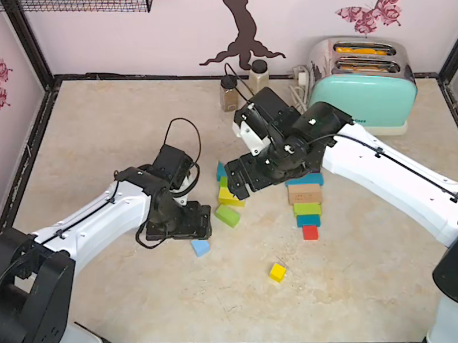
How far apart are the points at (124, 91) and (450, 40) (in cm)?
95.4
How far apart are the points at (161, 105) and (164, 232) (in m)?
0.484
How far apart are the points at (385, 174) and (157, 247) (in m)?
0.409
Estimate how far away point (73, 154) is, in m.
1.085
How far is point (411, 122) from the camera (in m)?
1.122
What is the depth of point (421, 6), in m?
1.112
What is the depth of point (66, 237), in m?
0.490
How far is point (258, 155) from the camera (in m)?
0.723
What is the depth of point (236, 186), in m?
0.709
